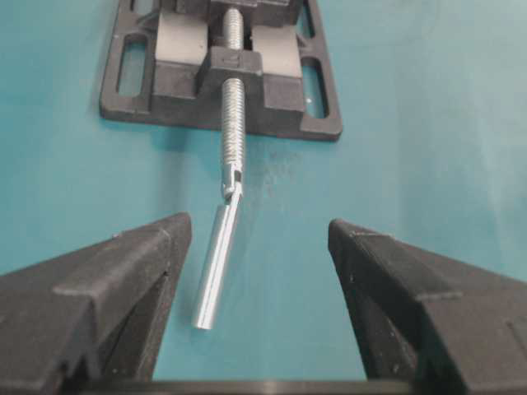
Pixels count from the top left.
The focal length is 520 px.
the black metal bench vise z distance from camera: 13.6 inches
